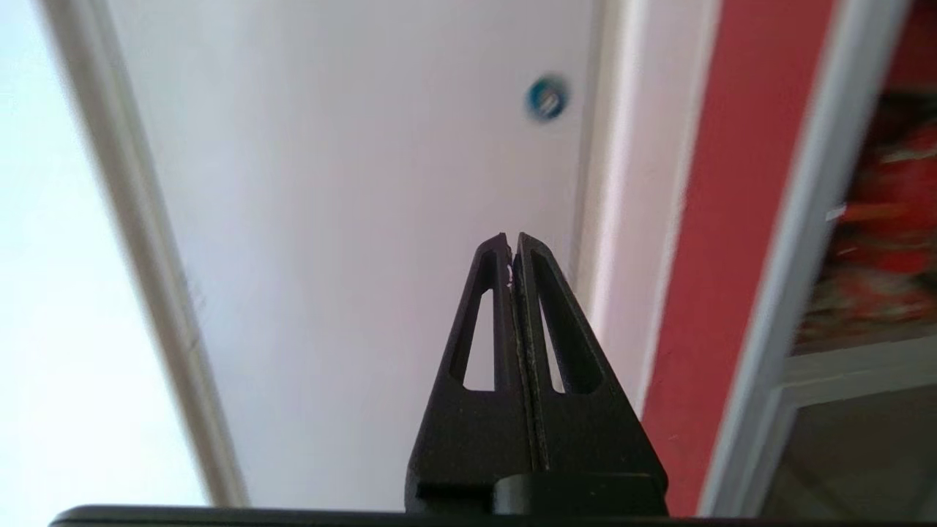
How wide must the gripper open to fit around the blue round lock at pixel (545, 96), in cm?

It measures about 5.4 cm.

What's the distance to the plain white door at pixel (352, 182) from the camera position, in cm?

Somewhere near 57.1 cm.

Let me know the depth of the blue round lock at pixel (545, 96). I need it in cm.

Somewhere near 57.7 cm.

